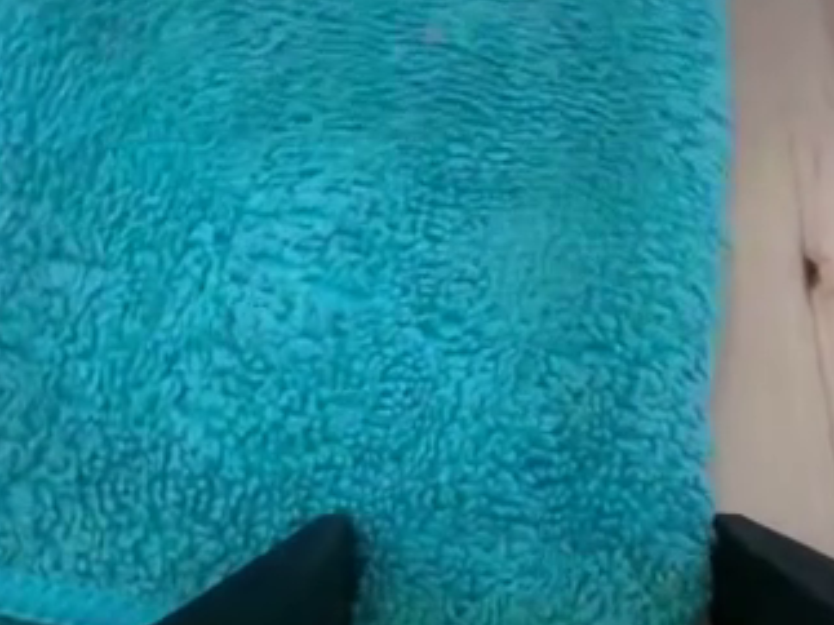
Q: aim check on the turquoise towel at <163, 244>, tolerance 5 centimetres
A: no
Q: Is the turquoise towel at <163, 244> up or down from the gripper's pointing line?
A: up
